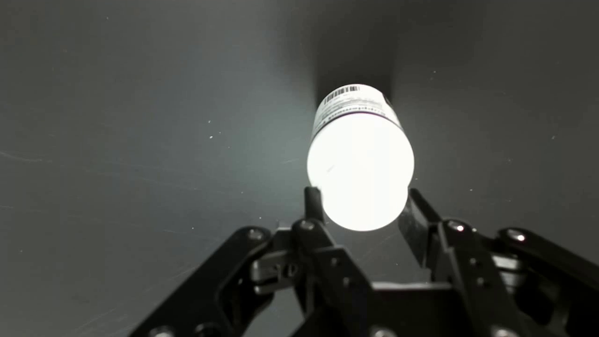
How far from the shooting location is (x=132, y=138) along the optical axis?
0.920ft

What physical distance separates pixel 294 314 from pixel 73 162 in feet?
0.843

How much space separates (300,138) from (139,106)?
128 mm

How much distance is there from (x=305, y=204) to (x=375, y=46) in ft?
0.478

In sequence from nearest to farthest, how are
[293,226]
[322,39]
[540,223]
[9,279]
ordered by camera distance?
[293,226]
[322,39]
[540,223]
[9,279]

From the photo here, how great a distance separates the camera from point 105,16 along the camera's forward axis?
0.781ft

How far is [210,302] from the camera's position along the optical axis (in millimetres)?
87

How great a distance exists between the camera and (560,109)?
0.837ft

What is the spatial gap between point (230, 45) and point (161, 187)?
0.457 feet

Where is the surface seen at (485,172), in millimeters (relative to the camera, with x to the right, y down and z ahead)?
(151, 2, 282)

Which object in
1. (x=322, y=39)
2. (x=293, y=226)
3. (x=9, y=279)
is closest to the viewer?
(x=293, y=226)

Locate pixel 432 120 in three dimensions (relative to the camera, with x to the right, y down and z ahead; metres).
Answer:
(0.100, -0.038, 0.263)

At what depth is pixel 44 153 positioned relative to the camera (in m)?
0.290

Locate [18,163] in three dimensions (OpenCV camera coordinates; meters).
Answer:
(-0.244, -0.006, 0.296)

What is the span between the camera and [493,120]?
0.858 ft

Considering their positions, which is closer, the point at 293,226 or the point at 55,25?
the point at 293,226

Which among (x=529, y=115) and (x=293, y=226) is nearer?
(x=293, y=226)

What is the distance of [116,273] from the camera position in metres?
0.351

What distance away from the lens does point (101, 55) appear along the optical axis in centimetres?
25.1

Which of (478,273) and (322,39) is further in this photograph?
(322,39)

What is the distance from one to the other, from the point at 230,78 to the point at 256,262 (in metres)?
0.180

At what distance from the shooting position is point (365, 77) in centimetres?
25.0

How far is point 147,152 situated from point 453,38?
249mm
